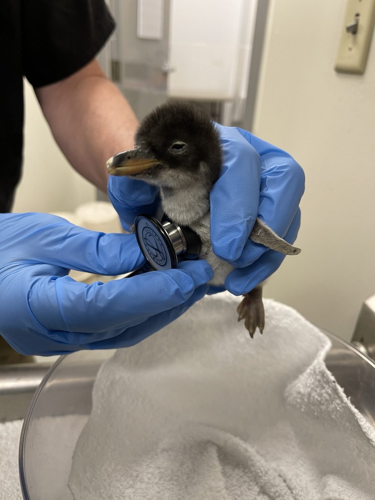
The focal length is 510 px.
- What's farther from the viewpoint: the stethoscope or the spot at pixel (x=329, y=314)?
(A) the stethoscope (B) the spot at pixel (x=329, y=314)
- B
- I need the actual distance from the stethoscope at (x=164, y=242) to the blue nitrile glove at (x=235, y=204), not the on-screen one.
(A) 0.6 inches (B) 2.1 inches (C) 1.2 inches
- B
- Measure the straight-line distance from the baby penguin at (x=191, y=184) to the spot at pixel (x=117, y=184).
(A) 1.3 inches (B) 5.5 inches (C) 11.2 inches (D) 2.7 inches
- D
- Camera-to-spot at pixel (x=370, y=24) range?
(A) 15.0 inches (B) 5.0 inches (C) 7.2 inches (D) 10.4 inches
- A
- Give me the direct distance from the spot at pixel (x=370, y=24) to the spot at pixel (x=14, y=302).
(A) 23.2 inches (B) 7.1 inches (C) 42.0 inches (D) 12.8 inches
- D
